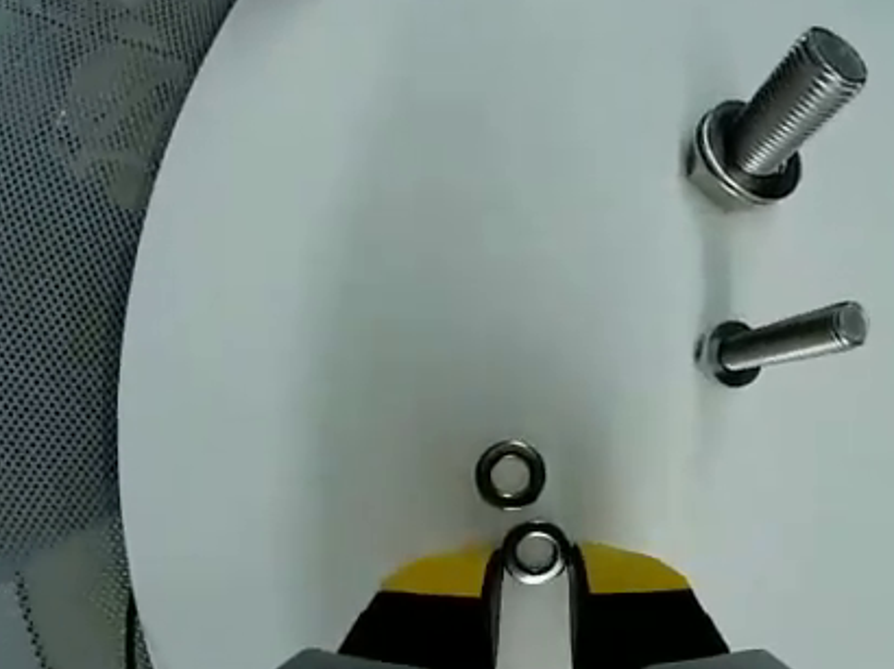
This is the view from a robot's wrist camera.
In this image, the depth of the small washer @ column 517, row 452 is roughly 125 millimetres.
The small washer @ column 517, row 452 measures 19 millimetres across.
